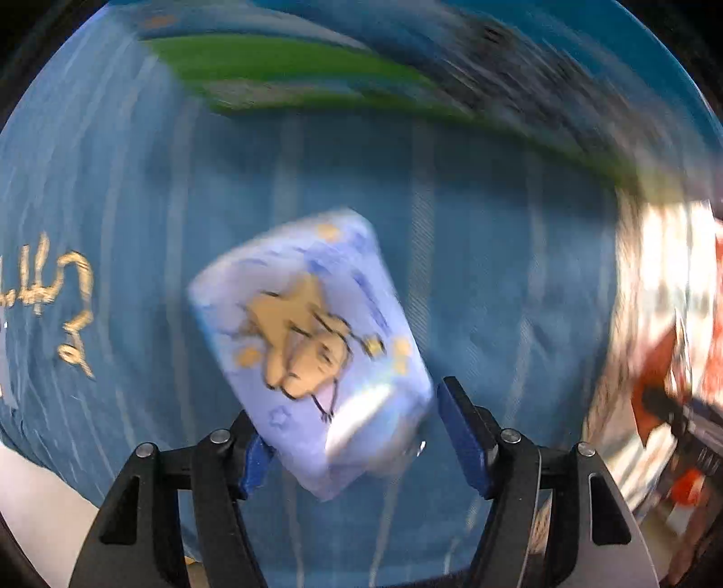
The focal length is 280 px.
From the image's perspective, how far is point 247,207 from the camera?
4.29 inches

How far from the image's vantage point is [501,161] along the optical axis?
0.341 feet

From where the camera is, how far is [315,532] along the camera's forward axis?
13.8 centimetres

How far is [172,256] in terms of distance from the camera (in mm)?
113

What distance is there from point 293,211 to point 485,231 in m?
0.08

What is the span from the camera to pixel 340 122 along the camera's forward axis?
0.10m

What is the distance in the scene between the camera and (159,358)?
0.12 m

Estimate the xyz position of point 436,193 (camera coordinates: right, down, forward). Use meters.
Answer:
(0.031, -0.048, 0.108)

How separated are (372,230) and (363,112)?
5.6cm

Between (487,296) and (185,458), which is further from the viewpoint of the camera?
(487,296)

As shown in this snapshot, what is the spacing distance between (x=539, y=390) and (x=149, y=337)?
21.6cm

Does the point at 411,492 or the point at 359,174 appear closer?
the point at 359,174

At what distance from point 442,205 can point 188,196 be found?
0.12 metres

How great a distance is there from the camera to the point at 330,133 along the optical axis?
10.4cm

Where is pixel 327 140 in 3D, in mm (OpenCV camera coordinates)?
(-15, -72, 104)

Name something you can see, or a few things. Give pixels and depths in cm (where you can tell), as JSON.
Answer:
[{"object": "pale blue tissue pack", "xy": [312, 344]}, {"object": "blue striped cloth", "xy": [475, 281], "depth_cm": 11.4}]

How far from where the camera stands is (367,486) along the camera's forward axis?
0.428 feet
